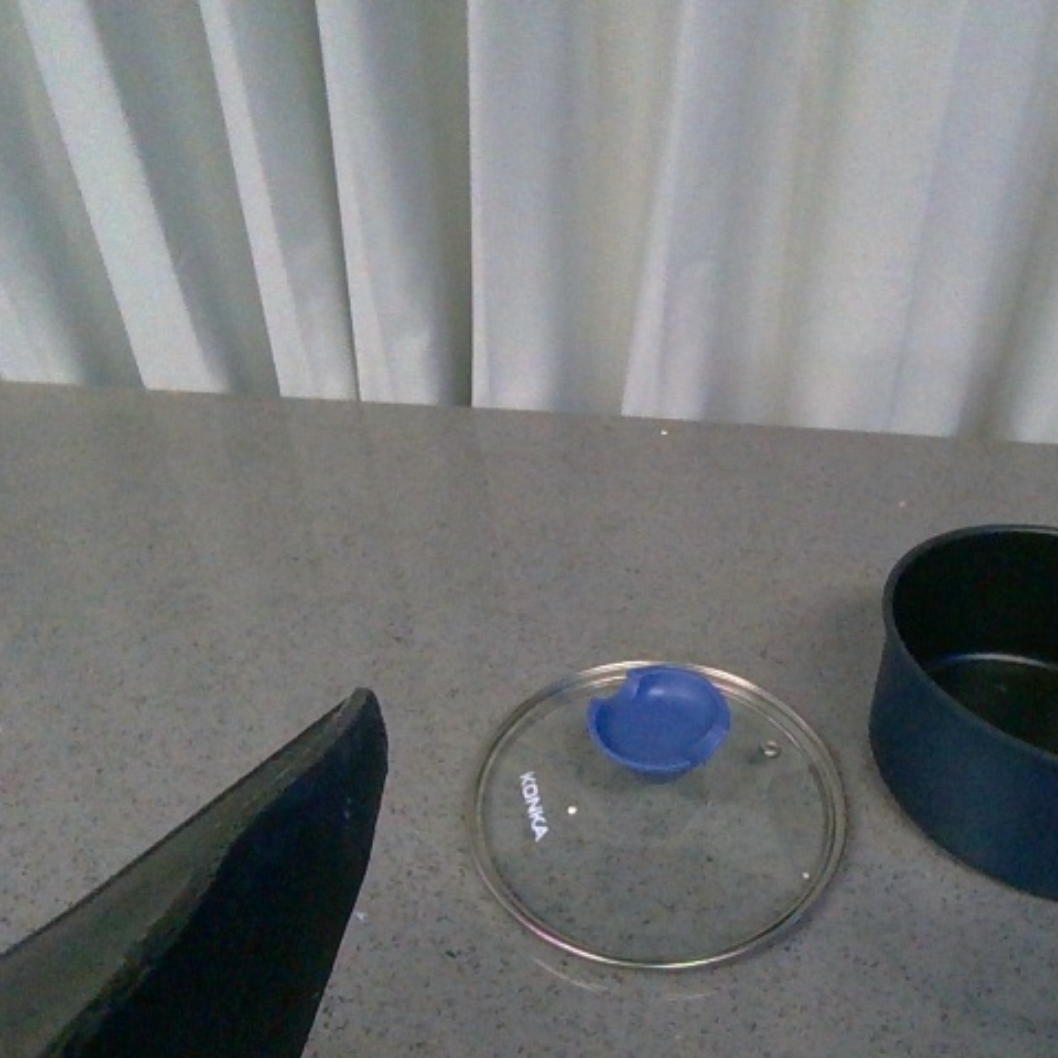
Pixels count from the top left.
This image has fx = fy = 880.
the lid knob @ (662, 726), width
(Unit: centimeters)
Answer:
5.5 cm.
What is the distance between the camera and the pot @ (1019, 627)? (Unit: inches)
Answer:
18.4 in.
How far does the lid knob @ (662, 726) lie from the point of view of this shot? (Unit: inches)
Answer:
14.8 in.
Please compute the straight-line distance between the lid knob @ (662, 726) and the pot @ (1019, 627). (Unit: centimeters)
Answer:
21.6 cm.
